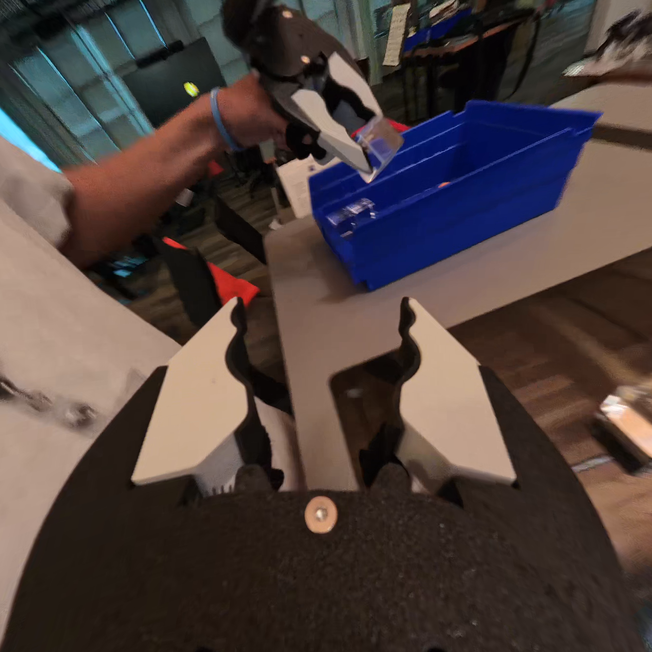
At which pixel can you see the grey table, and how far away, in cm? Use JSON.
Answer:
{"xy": [310, 317], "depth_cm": 37.5}

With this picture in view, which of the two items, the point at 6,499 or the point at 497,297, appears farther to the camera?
the point at 497,297

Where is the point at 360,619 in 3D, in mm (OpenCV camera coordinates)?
(5, 41, 39)

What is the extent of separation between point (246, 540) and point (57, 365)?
0.622ft

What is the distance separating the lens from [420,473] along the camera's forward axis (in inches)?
2.69

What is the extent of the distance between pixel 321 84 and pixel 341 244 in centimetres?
16.7

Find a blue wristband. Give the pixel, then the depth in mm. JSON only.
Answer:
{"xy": [219, 120], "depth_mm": 307}

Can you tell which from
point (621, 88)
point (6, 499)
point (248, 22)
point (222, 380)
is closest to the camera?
point (222, 380)

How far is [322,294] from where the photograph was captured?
0.40m

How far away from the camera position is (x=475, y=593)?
41 millimetres

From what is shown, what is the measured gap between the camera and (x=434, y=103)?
3272mm

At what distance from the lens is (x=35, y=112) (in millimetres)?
4608

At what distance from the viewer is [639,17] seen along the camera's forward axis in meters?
1.33

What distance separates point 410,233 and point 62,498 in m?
0.33

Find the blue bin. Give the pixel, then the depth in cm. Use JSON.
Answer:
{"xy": [441, 240], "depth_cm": 33.4}

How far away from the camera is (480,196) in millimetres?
303

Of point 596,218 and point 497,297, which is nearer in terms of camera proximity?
point 497,297

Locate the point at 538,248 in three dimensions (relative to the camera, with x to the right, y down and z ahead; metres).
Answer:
(0.251, -0.091, 0.323)

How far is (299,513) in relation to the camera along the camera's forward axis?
0.163 ft

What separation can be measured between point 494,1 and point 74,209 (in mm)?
4240

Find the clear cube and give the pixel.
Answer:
(379, 143)
